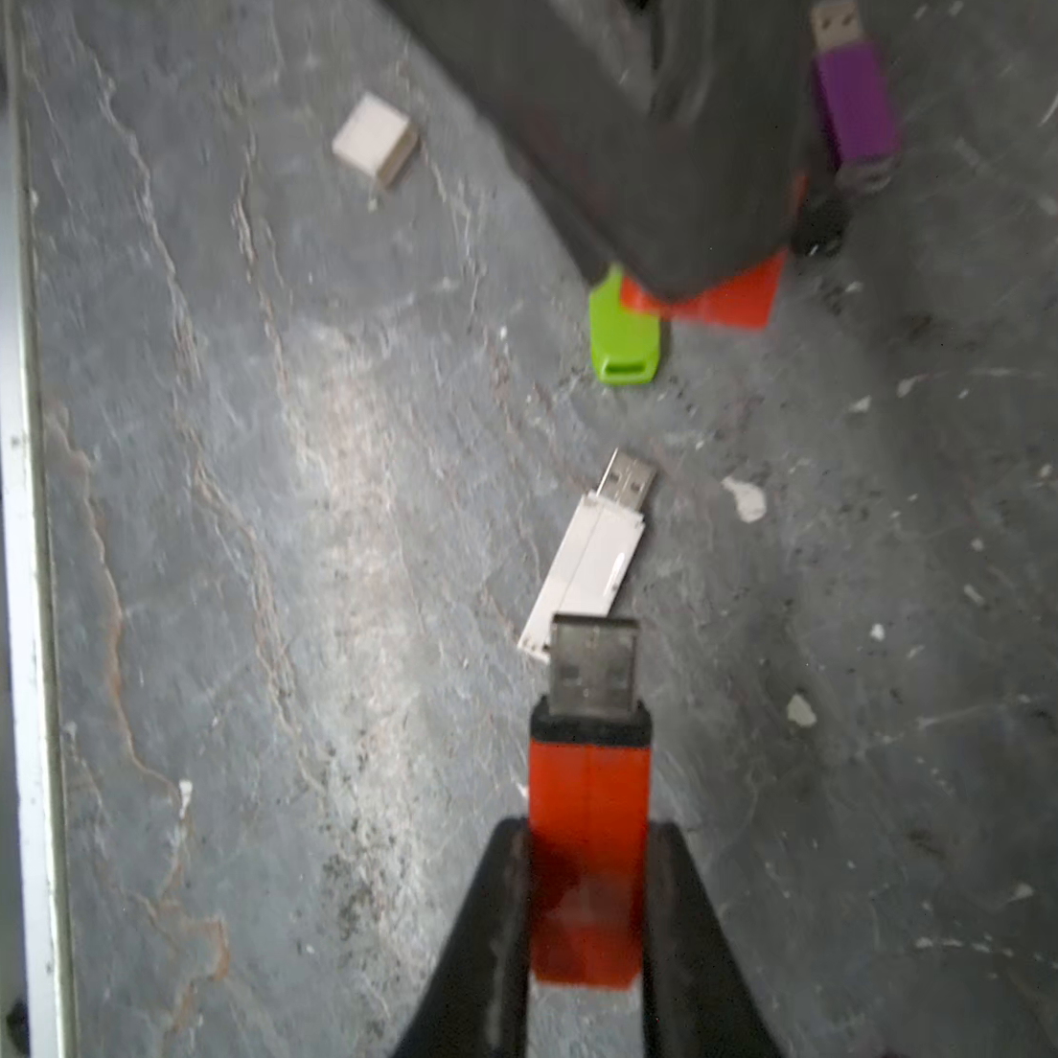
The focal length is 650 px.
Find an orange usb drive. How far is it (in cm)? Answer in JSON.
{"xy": [591, 724], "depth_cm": 8.7}
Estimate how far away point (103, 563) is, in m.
0.177
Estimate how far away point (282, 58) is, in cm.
19.1
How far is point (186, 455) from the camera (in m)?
0.179
